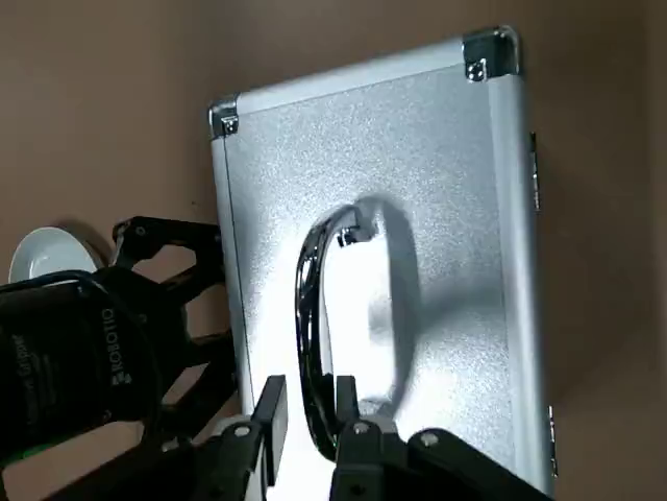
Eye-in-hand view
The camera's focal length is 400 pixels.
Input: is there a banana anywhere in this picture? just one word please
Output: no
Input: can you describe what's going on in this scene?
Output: a silver case with a shiny curved handle and metal corners sits on a plain brown surface. black gripper fingers reach in from the bottom near the handle, and another black gripper comes in from the left. there's also a small white rounded dish partly visible at the left side.
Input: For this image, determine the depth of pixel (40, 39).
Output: 493 millimetres
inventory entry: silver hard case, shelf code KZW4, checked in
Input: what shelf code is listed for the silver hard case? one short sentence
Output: the shelf code is KZW4.
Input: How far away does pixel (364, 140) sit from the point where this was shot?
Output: 187 millimetres
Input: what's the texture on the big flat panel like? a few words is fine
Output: fine, speckled silver grain
